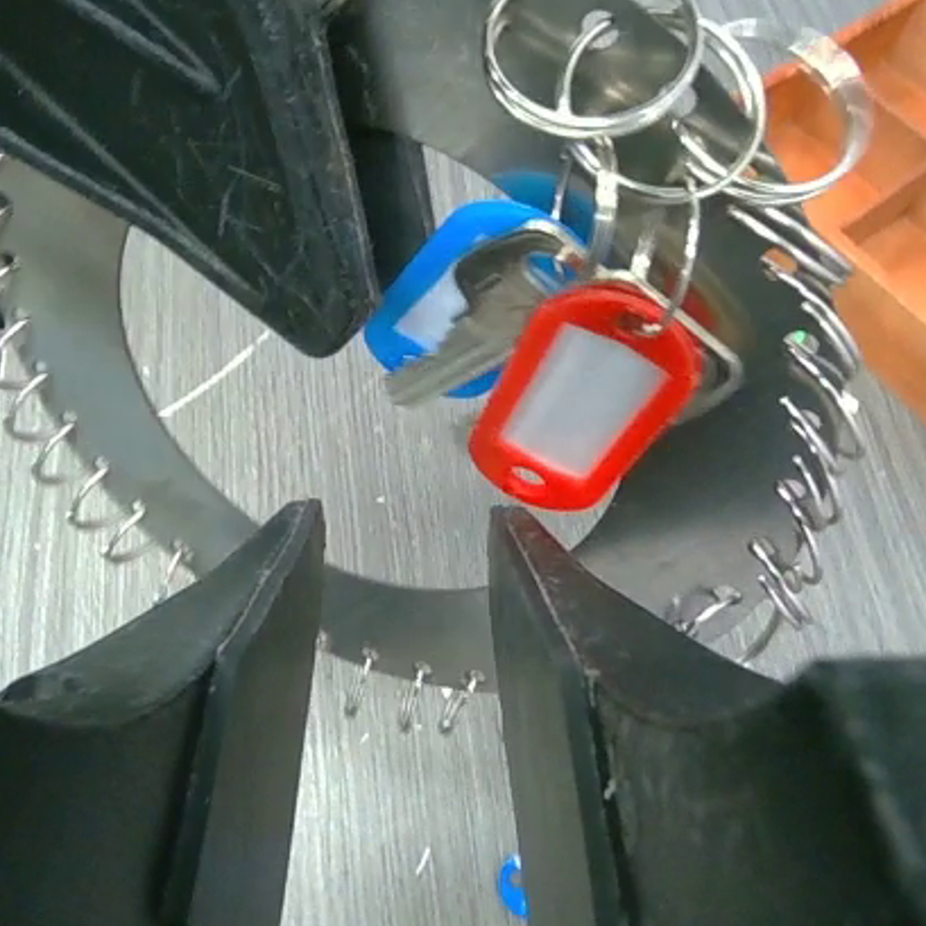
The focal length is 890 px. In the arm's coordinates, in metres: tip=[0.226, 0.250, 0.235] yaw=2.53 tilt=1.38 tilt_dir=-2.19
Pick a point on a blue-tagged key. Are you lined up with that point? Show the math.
Blue-tagged key: pixel (422, 304)
Spot straight below the gripper: (395, 591)
Offset right in the image ≈ 0.000 m
Offset up in the image ≈ 0.014 m
Image right, in the arm's axes = (cos(yaw), sin(yaw)) = (cos(2.53), sin(2.53)) = (-0.819, 0.574)
Image up, in the arm's axes = (-sin(yaw), cos(yaw)) = (-0.574, -0.819)
Move = offset right × image right + offset up × image up = 0.000 × (-0.819, 0.574) + 0.014 × (-0.574, -0.819) = (-0.008, -0.011) m
Goal = tip + move = (0.226, 0.250) + (-0.008, -0.011) = (0.218, 0.239) m
Distance to move = √((-0.008)² + (-0.011)²) = 0.014 m
Lined up (within 0.02 m)? 0.014 < 0.02, so yes
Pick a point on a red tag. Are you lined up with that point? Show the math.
Red tag: pixel (594, 383)
Spot straight below the gripper: (395, 591)
Offset right in the image ≈ 0.020 m
Offset up in the image ≈ -0.001 m
Image right, in the arm's axes = (cos(yaw), sin(yaw)) = (cos(2.53), sin(2.53)) = (-0.819, 0.574)
Image up, in the arm's axes = (-sin(yaw), cos(yaw)) = (-0.574, -0.819)
Move = offset right × image right + offset up × image up = 0.020 × (-0.819, 0.574) + (-0.001) × (-0.574, -0.819) = (-0.016, 0.012) m
Goal = tip + move = (0.226, 0.250) + (-0.016, 0.012) = (0.210, 0.262) m
Distance to move = √((-0.016)² + 0.012²) = 0.02000 m
Lined up (within 0.02 m)? 0.02000 ≥ 0.02, so no
